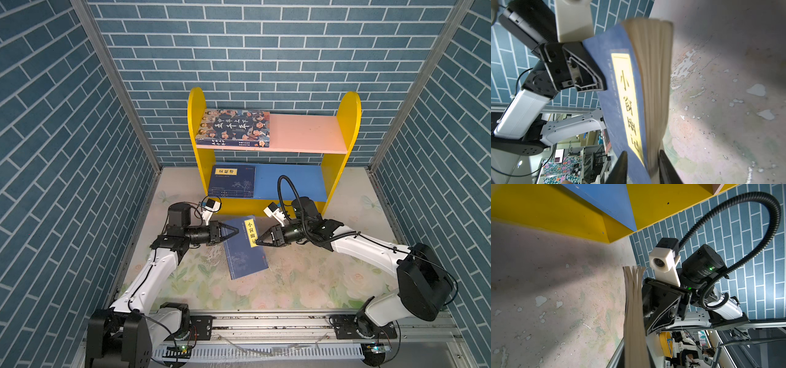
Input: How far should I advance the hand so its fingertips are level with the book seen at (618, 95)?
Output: roughly 2.6 cm
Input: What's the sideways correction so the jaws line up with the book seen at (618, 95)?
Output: left by 1.9 cm
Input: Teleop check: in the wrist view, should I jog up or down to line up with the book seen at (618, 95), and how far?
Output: up by 4.4 cm
